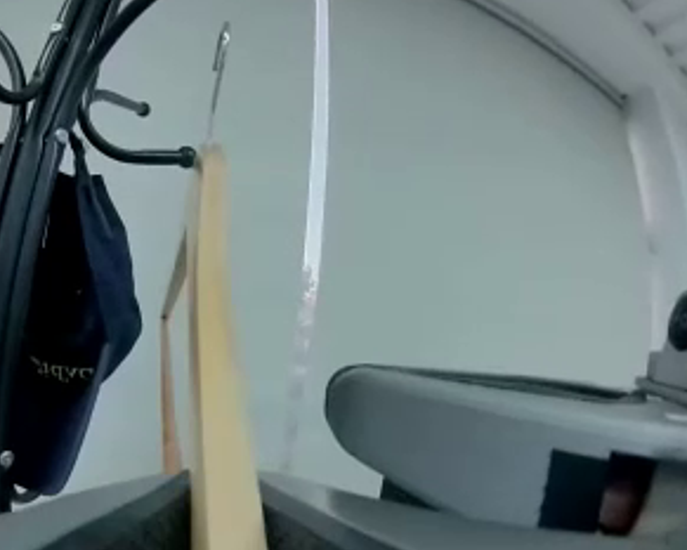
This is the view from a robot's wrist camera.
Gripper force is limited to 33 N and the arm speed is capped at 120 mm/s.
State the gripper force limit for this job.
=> 33 N
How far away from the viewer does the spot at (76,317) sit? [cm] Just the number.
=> 22.2
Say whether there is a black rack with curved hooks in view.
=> Yes, a black rack with curved hooks is on the left.
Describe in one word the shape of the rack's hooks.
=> Curved
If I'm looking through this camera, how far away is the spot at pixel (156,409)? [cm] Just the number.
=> 59.3
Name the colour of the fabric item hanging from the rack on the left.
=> Dark navy blue
